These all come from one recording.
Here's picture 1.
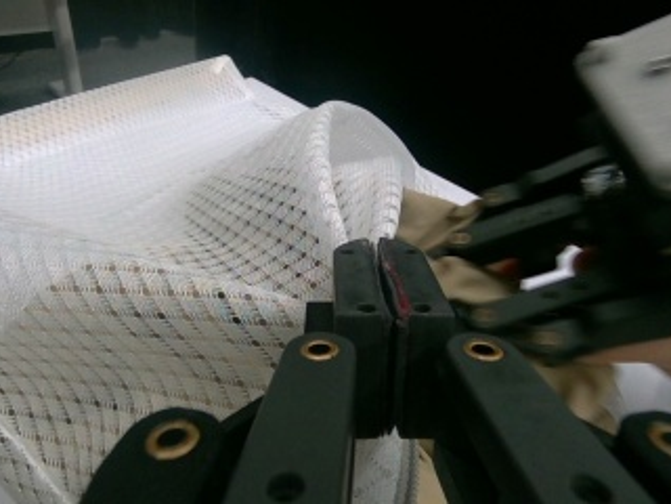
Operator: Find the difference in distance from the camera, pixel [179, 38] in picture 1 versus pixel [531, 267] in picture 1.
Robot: approximately 182.2 centimeters
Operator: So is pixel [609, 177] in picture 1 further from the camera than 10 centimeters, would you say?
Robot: yes
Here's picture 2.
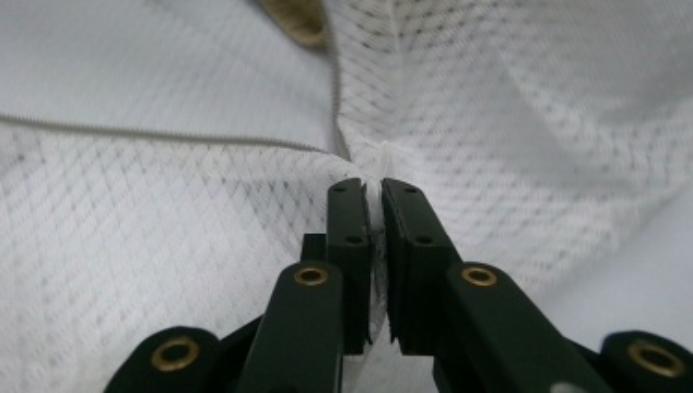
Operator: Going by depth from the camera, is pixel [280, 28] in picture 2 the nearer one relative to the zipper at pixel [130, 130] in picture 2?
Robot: no
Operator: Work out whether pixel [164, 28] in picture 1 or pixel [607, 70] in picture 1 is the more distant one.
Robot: pixel [164, 28] in picture 1
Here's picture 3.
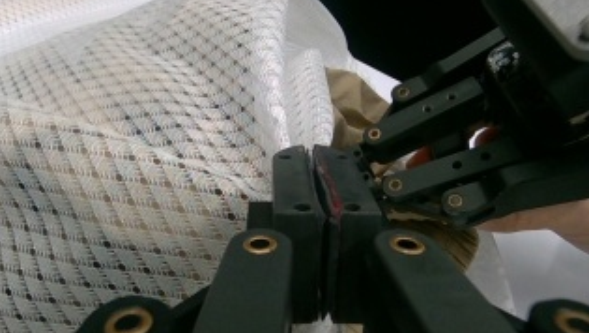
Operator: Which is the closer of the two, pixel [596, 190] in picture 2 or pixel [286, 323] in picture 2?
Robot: pixel [286, 323] in picture 2
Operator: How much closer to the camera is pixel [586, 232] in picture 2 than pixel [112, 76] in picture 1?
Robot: 151.8 centimeters
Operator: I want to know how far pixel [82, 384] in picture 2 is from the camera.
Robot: approximately 9.5 centimeters
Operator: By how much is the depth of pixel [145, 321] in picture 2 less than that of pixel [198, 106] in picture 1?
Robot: 31.5 centimeters
